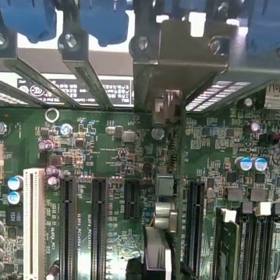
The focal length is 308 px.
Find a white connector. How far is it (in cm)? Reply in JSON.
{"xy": [34, 225], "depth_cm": 18.8}
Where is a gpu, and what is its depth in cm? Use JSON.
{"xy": [157, 259], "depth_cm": 13.3}
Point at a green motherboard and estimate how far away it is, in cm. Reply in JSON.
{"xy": [111, 149], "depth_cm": 19.7}
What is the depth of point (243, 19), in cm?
8.0
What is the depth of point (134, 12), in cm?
8.3
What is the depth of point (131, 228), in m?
0.202
